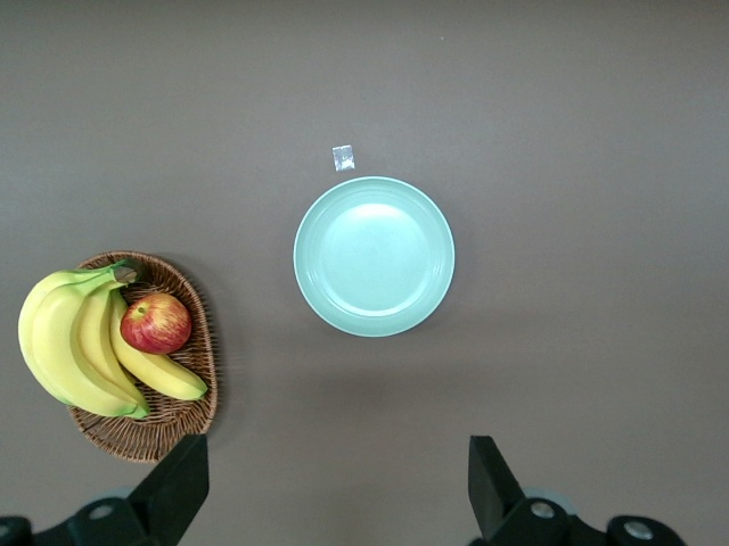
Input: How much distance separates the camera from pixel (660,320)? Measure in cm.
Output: Around 55.9 cm.
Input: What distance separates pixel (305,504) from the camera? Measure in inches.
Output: Around 23.9 in.
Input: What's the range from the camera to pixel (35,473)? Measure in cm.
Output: Around 62.1 cm.
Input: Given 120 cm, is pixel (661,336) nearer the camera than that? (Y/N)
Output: Y.
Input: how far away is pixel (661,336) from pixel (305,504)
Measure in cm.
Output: Around 52.2 cm.
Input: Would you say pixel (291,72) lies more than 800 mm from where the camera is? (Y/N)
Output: N.
